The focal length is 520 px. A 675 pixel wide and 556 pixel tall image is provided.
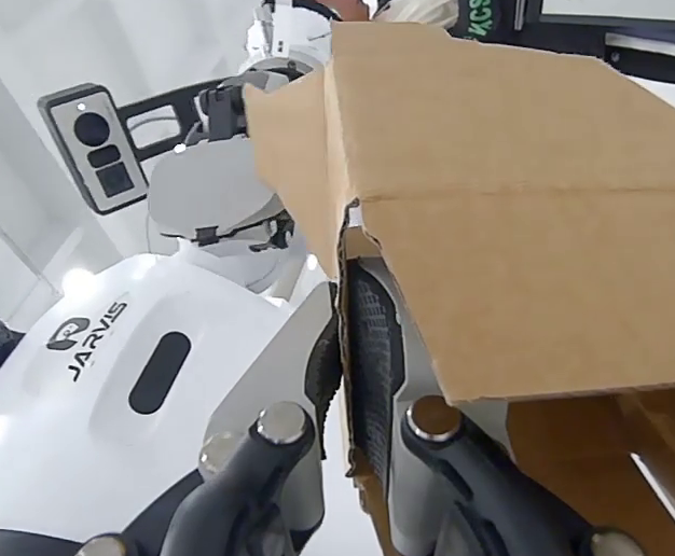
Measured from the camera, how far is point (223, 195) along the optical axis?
23.5 centimetres

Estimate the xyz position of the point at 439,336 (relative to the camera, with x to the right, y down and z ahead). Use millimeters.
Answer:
(16, 10, 86)

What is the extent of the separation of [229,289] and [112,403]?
0.137 meters

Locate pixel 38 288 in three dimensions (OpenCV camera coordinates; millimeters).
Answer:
(-1920, 76, 3423)

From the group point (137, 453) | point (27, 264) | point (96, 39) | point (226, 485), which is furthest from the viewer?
point (96, 39)

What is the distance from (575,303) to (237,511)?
6.6cm

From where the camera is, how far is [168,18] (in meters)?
4.479

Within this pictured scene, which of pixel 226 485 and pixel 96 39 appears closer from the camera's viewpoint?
pixel 226 485

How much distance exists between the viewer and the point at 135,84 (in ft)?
13.674

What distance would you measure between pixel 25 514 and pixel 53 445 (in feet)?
0.152

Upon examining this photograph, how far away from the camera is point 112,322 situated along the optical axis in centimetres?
39.5

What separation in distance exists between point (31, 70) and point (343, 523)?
379.7 cm

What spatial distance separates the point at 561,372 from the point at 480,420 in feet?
0.057

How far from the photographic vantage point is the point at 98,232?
3803 mm

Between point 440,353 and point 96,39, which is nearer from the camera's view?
point 440,353

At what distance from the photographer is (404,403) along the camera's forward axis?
3.56 inches

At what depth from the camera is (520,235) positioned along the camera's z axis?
0.104 metres

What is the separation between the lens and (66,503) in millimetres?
340

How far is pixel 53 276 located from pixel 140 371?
11.790 feet

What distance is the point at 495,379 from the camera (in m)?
0.080

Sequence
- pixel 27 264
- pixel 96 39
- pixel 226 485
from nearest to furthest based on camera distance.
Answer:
pixel 226 485 → pixel 27 264 → pixel 96 39

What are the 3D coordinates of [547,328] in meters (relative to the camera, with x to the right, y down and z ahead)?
(0.035, 0.009, 0.087)

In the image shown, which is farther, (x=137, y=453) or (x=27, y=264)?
(x=27, y=264)
